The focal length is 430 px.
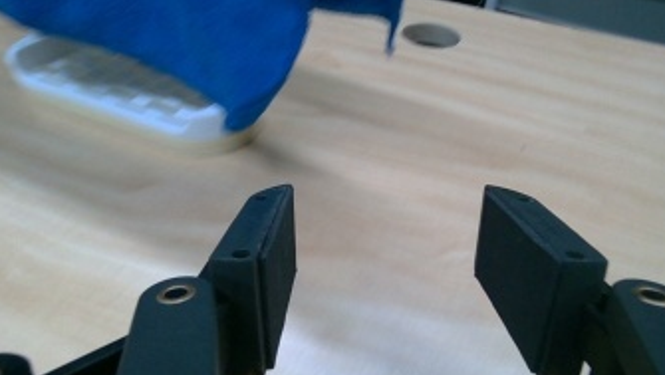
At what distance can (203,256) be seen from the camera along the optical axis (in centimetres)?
19.0

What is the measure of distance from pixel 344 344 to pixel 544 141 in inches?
7.14

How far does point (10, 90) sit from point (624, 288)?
1.138ft

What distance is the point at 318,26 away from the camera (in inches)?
14.71

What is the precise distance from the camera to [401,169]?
237mm

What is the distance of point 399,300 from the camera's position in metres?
0.176

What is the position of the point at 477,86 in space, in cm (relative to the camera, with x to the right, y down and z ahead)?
(10.4, -7.2, 30.7)

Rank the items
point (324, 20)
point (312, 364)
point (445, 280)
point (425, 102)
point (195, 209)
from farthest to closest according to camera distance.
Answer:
point (324, 20) → point (425, 102) → point (195, 209) → point (445, 280) → point (312, 364)

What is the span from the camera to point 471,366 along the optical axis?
0.513 ft

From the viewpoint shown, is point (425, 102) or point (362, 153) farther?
point (425, 102)

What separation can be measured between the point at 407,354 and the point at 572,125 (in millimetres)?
198

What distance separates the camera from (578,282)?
2.68 inches

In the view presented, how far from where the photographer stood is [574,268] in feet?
0.221

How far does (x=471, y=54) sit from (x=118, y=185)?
0.891 feet

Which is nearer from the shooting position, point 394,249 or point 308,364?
point 308,364

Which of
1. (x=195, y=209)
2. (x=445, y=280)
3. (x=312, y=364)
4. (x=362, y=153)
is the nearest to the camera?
(x=312, y=364)

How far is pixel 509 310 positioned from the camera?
84 mm

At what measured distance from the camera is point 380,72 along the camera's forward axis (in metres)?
0.318

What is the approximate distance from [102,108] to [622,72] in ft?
1.204

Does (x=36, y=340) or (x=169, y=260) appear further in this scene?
(x=169, y=260)

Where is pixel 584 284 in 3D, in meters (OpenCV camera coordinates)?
(0.041, 0.016, 0.068)

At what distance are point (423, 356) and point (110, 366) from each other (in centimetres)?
12.2

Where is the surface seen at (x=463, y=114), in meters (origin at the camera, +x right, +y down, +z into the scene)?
(0.085, -0.048, 0.279)
